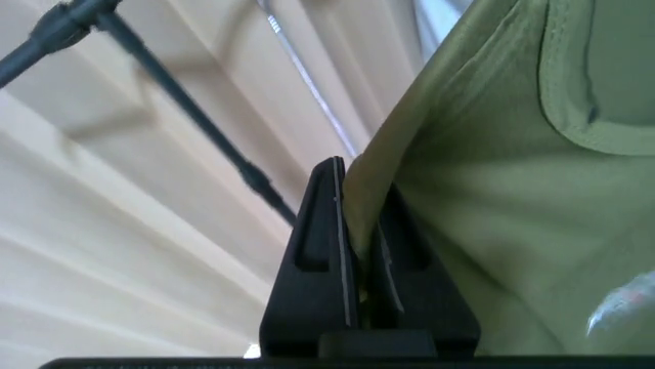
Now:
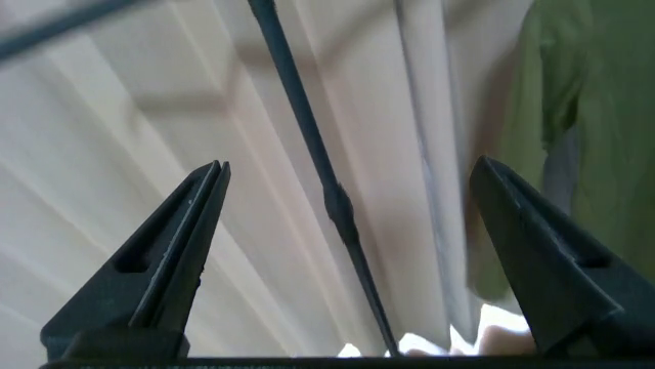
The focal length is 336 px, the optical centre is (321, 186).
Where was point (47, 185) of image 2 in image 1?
[12, 223]
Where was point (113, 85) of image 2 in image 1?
[40, 123]
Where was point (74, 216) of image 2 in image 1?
[46, 245]
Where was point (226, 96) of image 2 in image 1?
[147, 108]
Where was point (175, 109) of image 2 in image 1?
[103, 130]
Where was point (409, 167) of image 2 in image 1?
[323, 128]
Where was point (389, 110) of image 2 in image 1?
[287, 85]
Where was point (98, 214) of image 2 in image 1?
[68, 237]
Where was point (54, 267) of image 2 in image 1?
[44, 293]
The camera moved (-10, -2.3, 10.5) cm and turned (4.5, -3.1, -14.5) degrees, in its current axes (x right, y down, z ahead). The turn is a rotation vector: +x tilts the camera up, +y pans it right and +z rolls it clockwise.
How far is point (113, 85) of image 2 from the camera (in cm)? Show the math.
In image 1: (40, 123)
Lens distortion: small
With the camera's turn undone = (40, 123) rotated by (-4.5, 3.1, 14.5) degrees = (94, 90)
Parallax in x = 94 - 113 = -19 px
Pixels from centre = 94 - 321 = -227 px
Depth = (focal length × move right - pixels from centre × move ahead) / parallax = (336 × (-10) - (-227) × 10.5) / (-19) = (-3360 - (-2383.5)) / (-19) = -976.5 / (-19) = 51.4 cm
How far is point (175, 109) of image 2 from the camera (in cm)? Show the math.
In image 1: (103, 130)
Lens distortion: small
With the camera's turn undone = (103, 130) rotated by (-4.5, 3.1, 14.5) degrees = (147, 110)
Parallax in x = 147 - 175 = -28 px
Pixels from centre = 147 - 321 = -174 px
Depth = (focal length × move right - pixels from centre × move ahead) / parallax = (336 × (-10) - (-174) × 10.5) / (-28) = (-3360 - (-1827)) / (-28) = -1533 / (-28) = 54.8 cm
